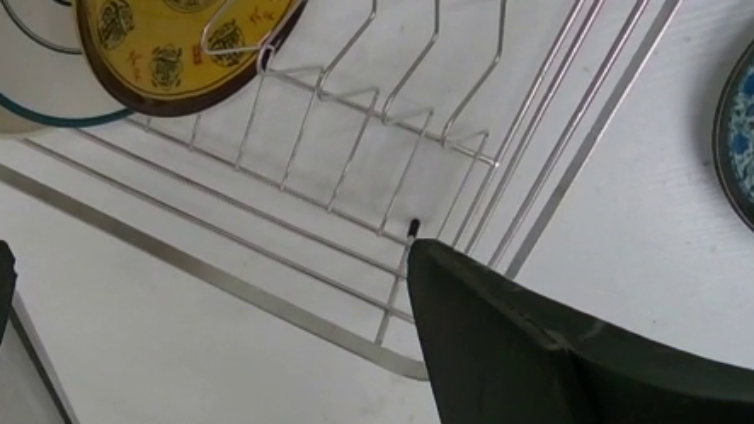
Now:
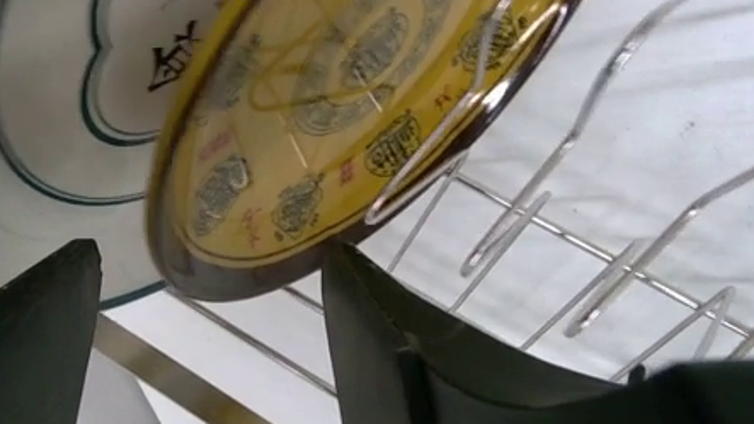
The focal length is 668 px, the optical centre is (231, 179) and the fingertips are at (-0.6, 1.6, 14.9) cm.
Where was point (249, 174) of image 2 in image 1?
[132, 19]
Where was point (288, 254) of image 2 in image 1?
[162, 98]
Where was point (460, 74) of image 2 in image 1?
[263, 0]
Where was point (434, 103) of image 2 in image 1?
[250, 19]
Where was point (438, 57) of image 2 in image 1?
out of view
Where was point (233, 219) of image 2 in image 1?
[124, 51]
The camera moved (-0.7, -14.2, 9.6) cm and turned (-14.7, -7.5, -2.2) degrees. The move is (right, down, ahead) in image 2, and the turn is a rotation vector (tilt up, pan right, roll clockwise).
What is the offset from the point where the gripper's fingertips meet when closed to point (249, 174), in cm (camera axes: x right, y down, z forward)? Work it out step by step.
Same point in image 1: (132, 19)
Lens distortion: small
Without the rotation = (132, 19) rotated by (14.7, 7.5, 2.2) degrees = (225, -178)
Disparity in y = -178 − 174 = -352 px
Pixels from centre = -178 − 179 = -357 px
Depth = (focal length × move down − pixels from centre × move ahead) / disparity = (668 × (-14.2) − (-357) × 9.6) / (-352) = (-9485.6 − (-3427.2)) / (-352) = -6058.4 / (-352) = 17.2 cm
Right of the camera = (x − centre x) × depth / focal length = (249 − 231) × 17.2 / 668 = 0.5 cm
Down from the camera = (y − centre y) × depth / focal length = (174 − 179) × 17.2 / 668 = -0.1 cm
Offset = (right, down, depth) − fingertips = (0.5, -0.1, 17.2) − (-0.6, 1.6, 14.9) = (1.1, -1.7, 2.3) cm
Between the fingers? no
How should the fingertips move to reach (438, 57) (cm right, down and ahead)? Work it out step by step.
Same point in image 1: out of view, so can't triangulate
Estimated depth ≈ 18.6 cm
Right of the camera = (x − centre x) × depth / focal length = (438 − 231) × 18.6 / 668 = 5.8 cm
Down from the camera = (y − centre y) × depth / focal length = (57 − 179) × 18.6 / 668 = -3.4 cm
Offset = (right, down, depth) − fingertips = (5.8, -3.4, 18.6) − (-0.6, 1.6, 14.9) = (6.4, -5.0, 3.7) cm
Between the fingers? no
